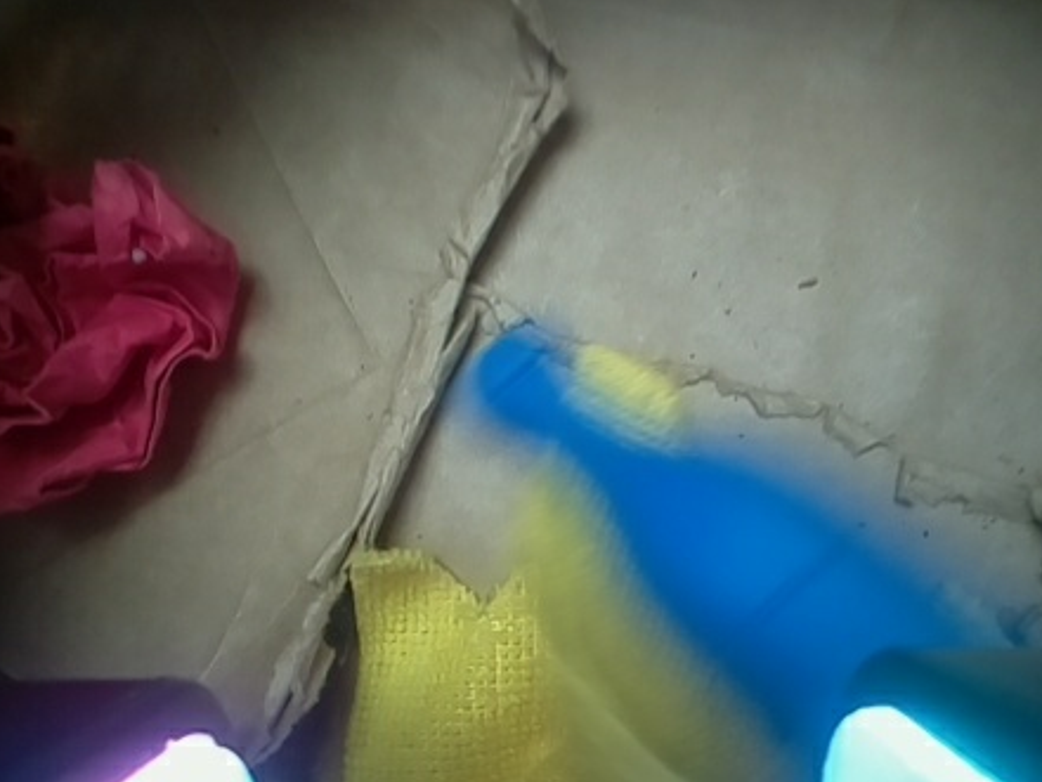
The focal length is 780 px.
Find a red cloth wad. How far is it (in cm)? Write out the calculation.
Position in the image: (46, 329)
Edge pixels: (29, 162), (117, 473)
Apparent span = sqrt((117 - 29)^2 + (473 - 162)^2) = 323 px
Physical span: about 5.2 cm
Depth = focal length * physical span / apparent span = 780 * 5.2 / 323 = 12.6 cm
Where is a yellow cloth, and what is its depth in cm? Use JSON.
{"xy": [457, 750], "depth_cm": 12.1}
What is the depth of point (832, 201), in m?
0.130
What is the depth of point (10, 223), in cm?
11.9
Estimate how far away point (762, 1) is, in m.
0.133
